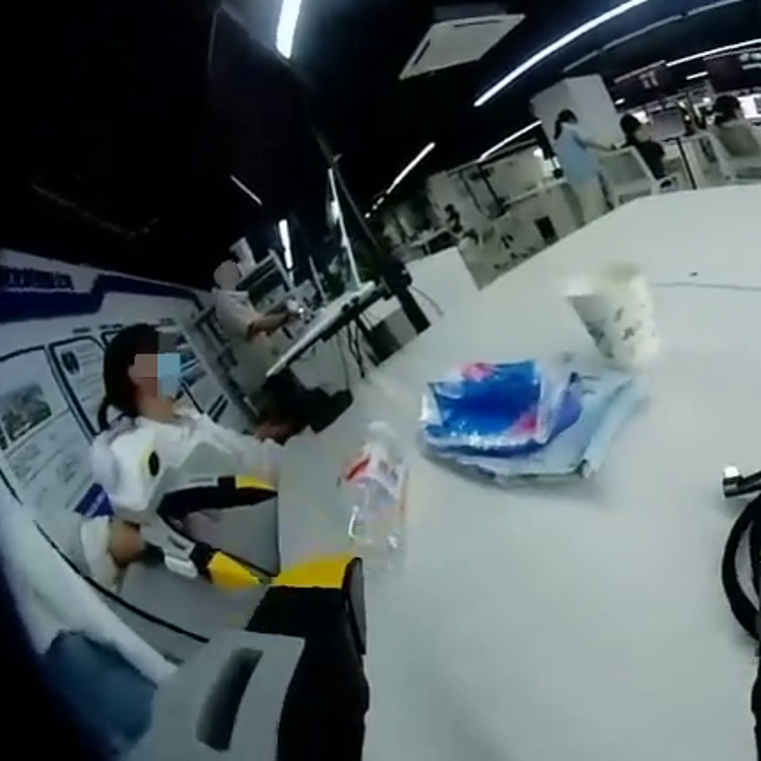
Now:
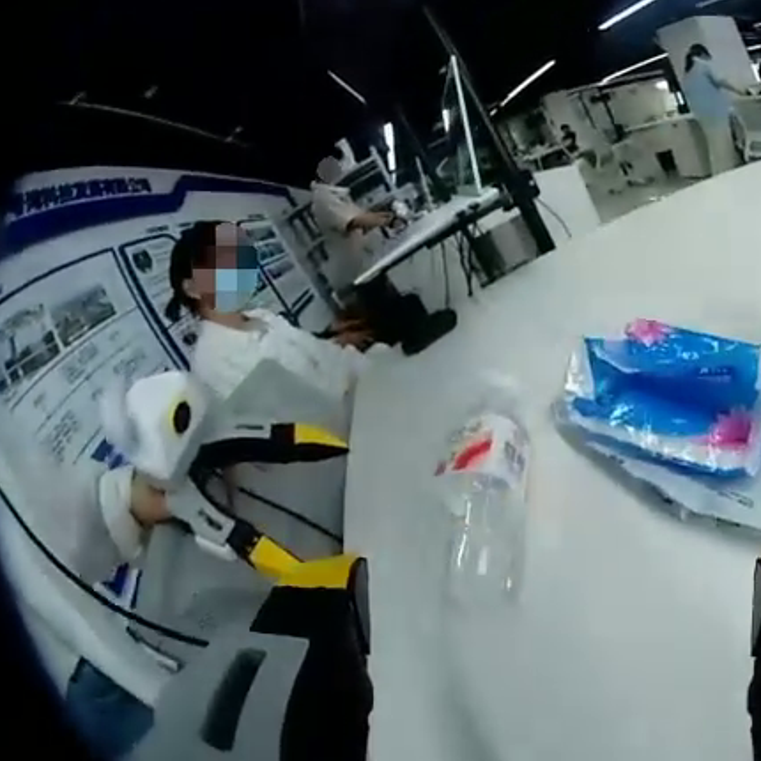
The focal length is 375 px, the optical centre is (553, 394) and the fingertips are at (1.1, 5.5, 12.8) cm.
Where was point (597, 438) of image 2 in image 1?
[443, 448]
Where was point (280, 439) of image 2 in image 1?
[225, 487]
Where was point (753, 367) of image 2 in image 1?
[530, 370]
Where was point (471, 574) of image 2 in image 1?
[363, 543]
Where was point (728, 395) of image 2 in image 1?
[523, 396]
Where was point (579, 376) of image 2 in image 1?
[429, 410]
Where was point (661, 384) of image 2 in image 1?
[481, 402]
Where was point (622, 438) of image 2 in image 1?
[458, 443]
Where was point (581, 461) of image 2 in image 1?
[437, 468]
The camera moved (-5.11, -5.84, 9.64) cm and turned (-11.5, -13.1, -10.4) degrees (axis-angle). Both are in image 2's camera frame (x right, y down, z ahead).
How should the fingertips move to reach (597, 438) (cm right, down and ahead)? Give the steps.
Same point in image 1: (443, 448)
Lens distortion: small
Corrected for the turn = (443, 448) rotated by (11.5, 13.1, 10.4) degrees = (531, 360)
Disparity in y = 360 - 438 = -78 px
Pixels from centre = 360 - 394 = -34 px
Depth = (focal length × move down - pixels from centre × move ahead) / disparity = (375 × (-5.84) - (-34) × 9.64) / (-78) = (-2190 - (-327.76)) / (-78) = -1862.24 / (-78) = 23.9 cm
Right of the camera = (x - centre x) × depth / focal length = (597 - 553) × 23.9 / 375 = 2.8 cm
Down from the camera = (y - centre y) × depth / focal length = (438 - 394) × 23.9 / 375 = 2.8 cm
From the fingertips = (right, down, depth) - fingertips = (2.8, 2.8, 23.9) - (1.1, 5.5, 12.8) = (1.7, -2.7, 11.1) cm
If I closed now, would that point be between the fingertips? no
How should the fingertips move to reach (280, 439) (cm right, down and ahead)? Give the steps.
Same point in image 1: (225, 487)
Lens distortion: significant, but it mostly cancels in the depth
Corrected for the turn = (225, 487) rotated by (11.5, 13.1, 10.4) degrees = (353, 359)
Disparity in y = 359 - 439 = -80 px
Pixels from centre = 359 - 394 = -35 px
Depth = (focal length × move down - pixels from centre × move ahead) / disparity = (375 × (-5.84) - (-35) × 9.64) / (-80) = (-2190 - (-337.4)) / (-80) = -1852.6 / (-80) = 23.2 cm
Right of the camera ≈ -21.2 cm
Down from the camera ≈ 3.5 cm
From the fingertips = (right, down, depth) - fingertips = (-21.2, 3.5, 23.2) - (1.1, 5.5, 12.8) = (-22.3, -2.0, 10.4) cm
If I closed now, would that point be between the fingertips? no
